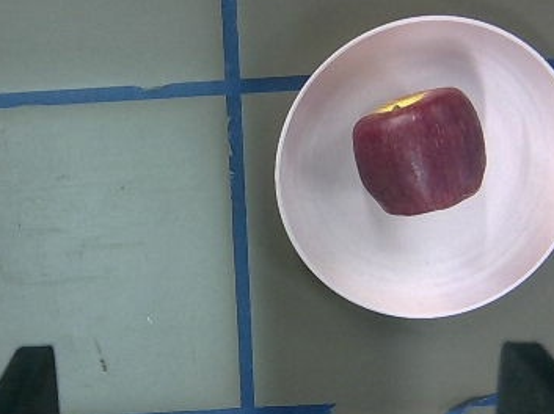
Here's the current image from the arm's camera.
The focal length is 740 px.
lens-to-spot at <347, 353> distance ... 21.0 in
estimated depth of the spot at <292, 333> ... 20.7 in
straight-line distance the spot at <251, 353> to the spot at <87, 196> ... 6.3 in
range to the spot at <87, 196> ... 19.4 in
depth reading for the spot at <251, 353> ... 20.8 in
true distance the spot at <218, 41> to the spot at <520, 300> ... 10.9 in
